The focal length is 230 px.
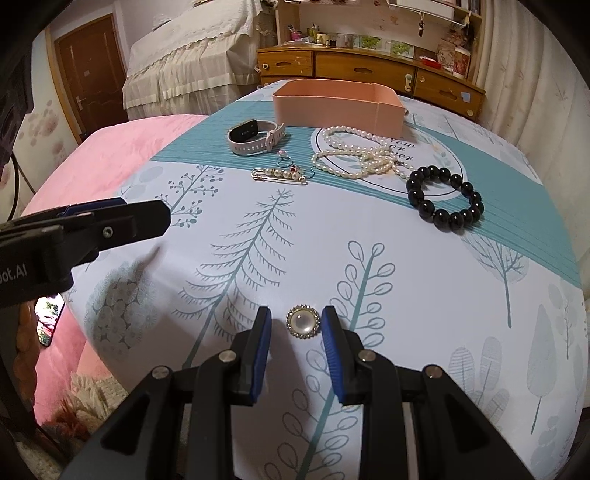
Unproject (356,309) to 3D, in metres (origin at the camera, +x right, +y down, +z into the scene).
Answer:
(0.036, 0.033, 0.130)

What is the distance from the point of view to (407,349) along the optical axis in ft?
0.37

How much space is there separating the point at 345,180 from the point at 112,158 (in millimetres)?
904

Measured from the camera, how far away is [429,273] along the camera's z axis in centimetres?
14.0

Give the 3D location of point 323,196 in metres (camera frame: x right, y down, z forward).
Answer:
(0.024, -0.050, 0.188)

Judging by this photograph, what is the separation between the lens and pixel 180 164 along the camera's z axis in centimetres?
24.1

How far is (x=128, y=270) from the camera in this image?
0.15 meters

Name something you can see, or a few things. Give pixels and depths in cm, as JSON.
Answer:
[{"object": "round pearl brooch", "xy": [303, 324], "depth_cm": 12.7}]

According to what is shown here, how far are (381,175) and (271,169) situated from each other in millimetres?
107

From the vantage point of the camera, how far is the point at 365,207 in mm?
178

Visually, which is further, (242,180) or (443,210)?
(242,180)

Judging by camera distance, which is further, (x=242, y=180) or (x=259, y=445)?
(x=242, y=180)

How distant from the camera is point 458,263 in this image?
14.3cm

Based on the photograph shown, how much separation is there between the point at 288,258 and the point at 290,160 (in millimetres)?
123

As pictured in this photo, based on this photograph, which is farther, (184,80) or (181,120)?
(184,80)

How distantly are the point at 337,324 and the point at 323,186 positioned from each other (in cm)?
13.3

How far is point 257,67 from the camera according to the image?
3.079ft

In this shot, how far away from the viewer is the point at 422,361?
108 mm
